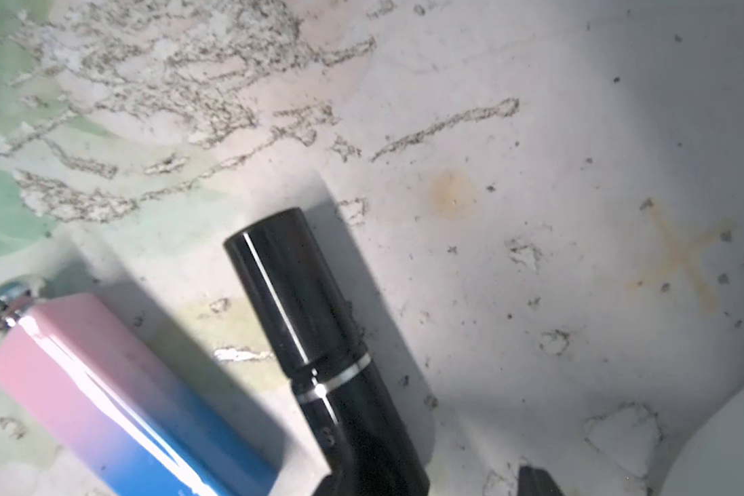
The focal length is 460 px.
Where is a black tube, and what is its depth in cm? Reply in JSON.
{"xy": [275, 253], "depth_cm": 10.6}
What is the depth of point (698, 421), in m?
0.125
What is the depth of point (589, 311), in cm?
12.3
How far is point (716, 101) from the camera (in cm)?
12.2
